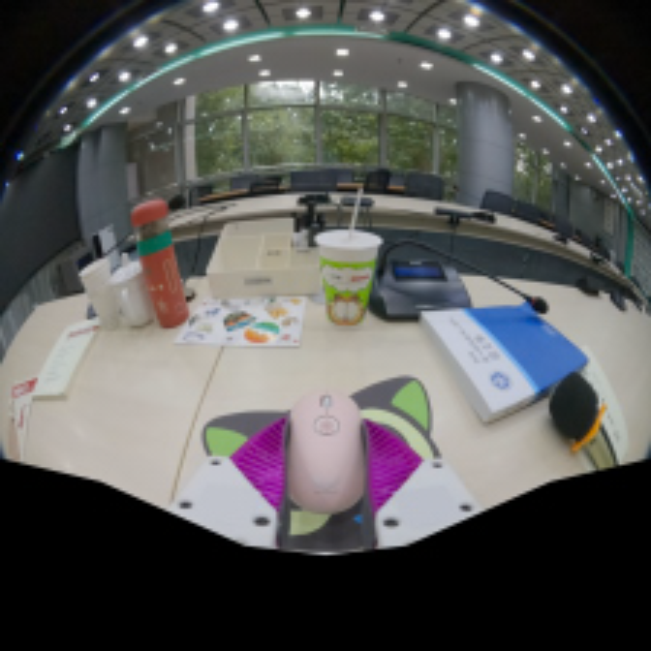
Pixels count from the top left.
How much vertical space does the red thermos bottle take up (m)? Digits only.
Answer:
0.210
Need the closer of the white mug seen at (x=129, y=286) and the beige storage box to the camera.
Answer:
white mug
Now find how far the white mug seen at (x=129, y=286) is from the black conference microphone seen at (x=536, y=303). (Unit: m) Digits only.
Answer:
0.746
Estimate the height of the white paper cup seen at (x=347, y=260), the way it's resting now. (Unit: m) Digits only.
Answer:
0.135
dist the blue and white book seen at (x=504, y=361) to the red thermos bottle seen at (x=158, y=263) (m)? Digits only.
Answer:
0.531
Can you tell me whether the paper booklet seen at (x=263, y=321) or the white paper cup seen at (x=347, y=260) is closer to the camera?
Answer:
white paper cup
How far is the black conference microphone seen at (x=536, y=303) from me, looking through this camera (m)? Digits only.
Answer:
0.360
